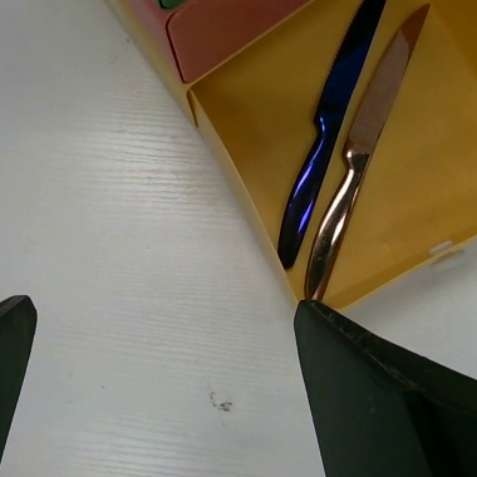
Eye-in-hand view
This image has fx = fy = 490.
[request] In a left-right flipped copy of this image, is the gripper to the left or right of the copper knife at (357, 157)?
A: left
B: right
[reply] B: right
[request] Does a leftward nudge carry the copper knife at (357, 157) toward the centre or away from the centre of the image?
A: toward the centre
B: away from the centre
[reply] A: toward the centre
